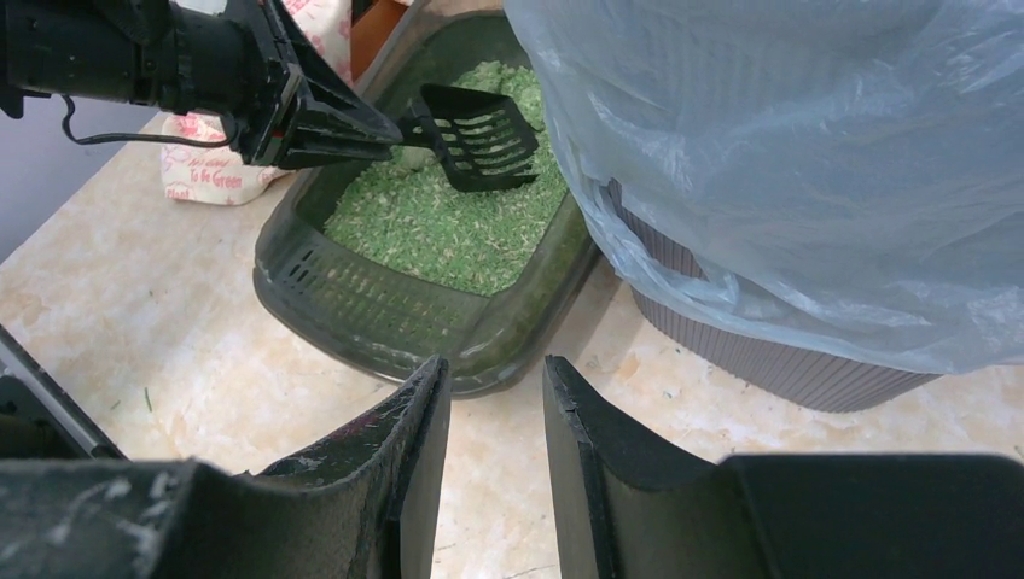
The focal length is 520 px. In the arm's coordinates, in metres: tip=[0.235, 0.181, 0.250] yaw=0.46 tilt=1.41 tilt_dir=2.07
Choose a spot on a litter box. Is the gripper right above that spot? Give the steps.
Litter box: at (382, 319)
Going straight down, the gripper lands at: (579, 499)
Gap right in the picture ~ -0.122 m
Gap up in the picture ~ 0.110 m
Picture right, in the arm's axes = (cos(yaw), sin(yaw)) = (cos(0.46), sin(0.46)) = (0.896, 0.444)
Picture up, in the arm's axes = (-sin(yaw), cos(yaw)) = (-0.444, 0.896)
Move = gap right * picture right + gap up * picture up = -0.122 * (0.896, 0.444) + 0.110 * (-0.444, 0.896) = (-0.158, 0.044) m
Target = tip + move = (0.235, 0.181) + (-0.158, 0.044) = (0.077, 0.225) m
Length of the move = sqrt((-0.158)**2 + 0.044**2) = 0.164 m
Lined up (within 0.02 m)? 0.164 >= 0.02, so no
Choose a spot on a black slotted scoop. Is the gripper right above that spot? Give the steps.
Black slotted scoop: at (467, 123)
Going straight down, the gripper lands at: (579, 499)
Gap right in the picture ~ -0.071 m
Gap up in the picture ~ 0.305 m
Picture right, in the arm's axes = (cos(yaw), sin(yaw)) = (cos(0.46), sin(0.46)) = (0.896, 0.444)
Picture up, in the arm's axes = (-sin(yaw), cos(yaw)) = (-0.444, 0.896)
Move = gap right * picture right + gap up * picture up = -0.071 * (0.896, 0.444) + 0.305 * (-0.444, 0.896) = (-0.199, 0.242) m
Target = tip + move = (0.235, 0.181) + (-0.199, 0.242) = (0.036, 0.423) m
Length of the move = sqrt((-0.199)**2 + 0.242**2) = 0.313 m
Lined up (within 0.02 m)? 0.313 >= 0.02, so no
